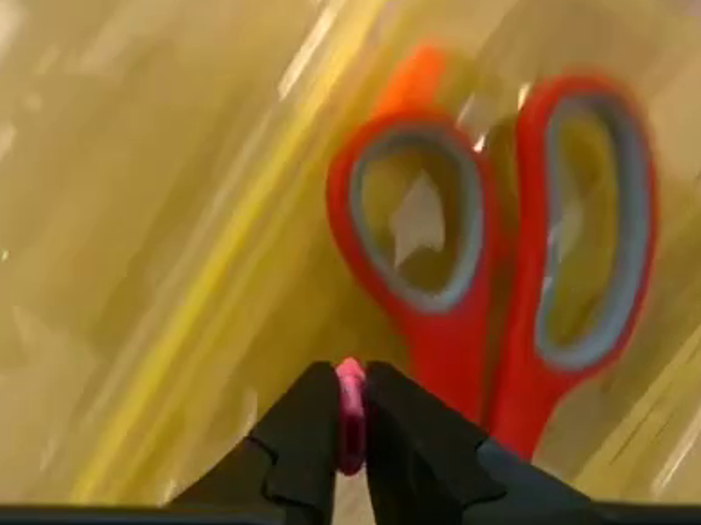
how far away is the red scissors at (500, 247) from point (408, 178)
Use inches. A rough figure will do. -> 1
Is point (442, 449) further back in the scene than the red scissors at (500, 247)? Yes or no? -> no
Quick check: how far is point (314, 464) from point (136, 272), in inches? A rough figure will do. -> 4
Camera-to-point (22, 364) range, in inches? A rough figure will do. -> 6
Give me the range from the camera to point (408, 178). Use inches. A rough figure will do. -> 6
